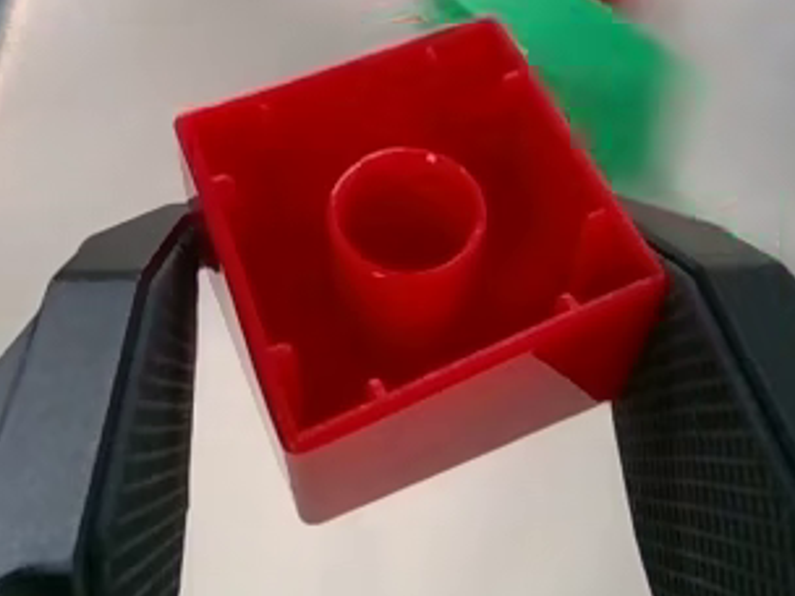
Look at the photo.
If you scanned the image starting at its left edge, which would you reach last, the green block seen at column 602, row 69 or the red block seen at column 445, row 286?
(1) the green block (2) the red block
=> 1
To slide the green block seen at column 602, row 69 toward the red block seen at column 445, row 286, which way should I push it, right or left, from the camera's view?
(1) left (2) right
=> 1
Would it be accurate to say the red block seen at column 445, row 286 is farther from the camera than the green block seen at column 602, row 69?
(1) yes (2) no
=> 2
